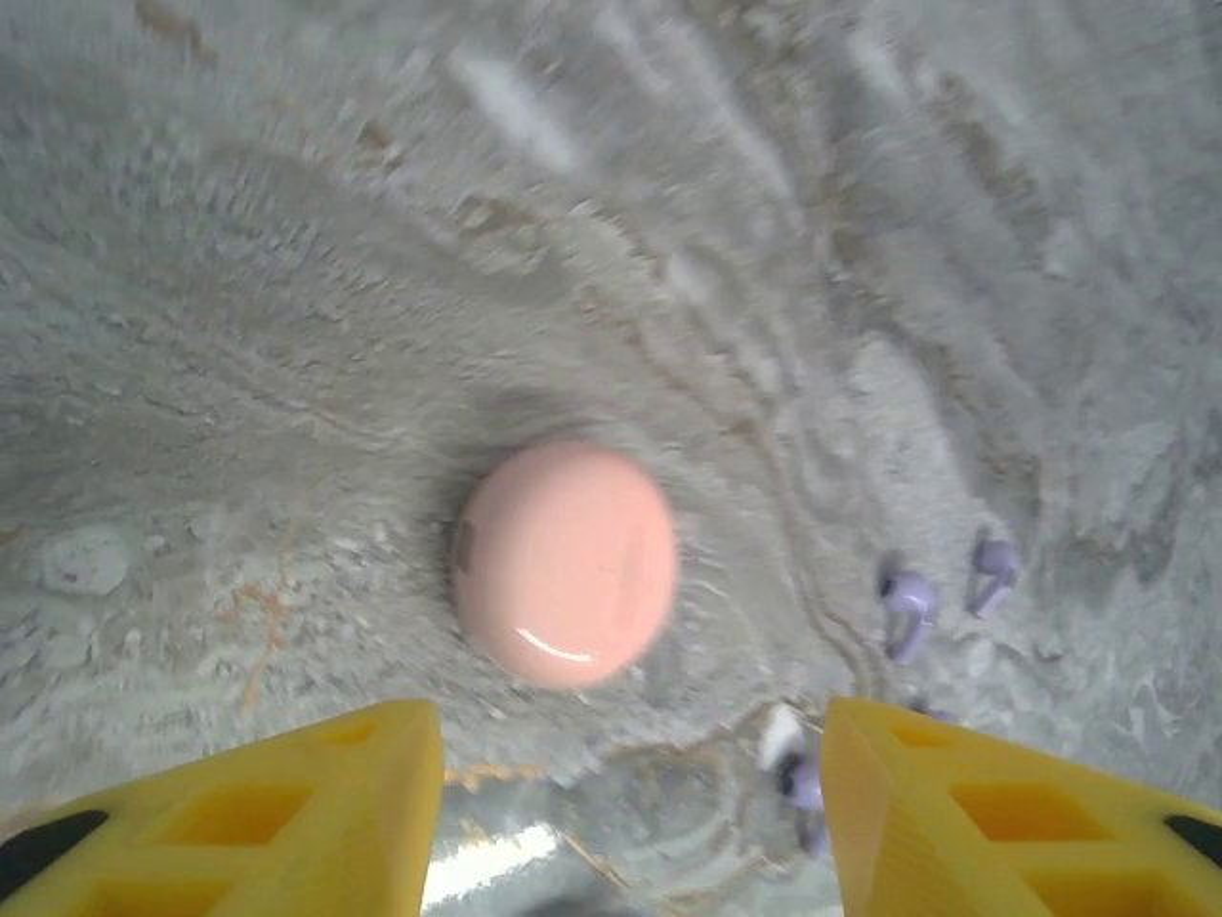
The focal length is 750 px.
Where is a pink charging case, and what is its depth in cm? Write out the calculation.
Location: (566, 560)
Endpoints: (482, 646), (651, 477)
Apparent size = √((651 - 482)² + (646 - 477)²) = 239 px
Actual size ≈ 4.8 cm
Depth = focal length × actual size / apparent size = 750 × 4.8 / 239 = 15.1 cm
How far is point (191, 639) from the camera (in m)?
0.118
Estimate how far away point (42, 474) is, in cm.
10.6
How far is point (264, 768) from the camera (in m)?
0.069
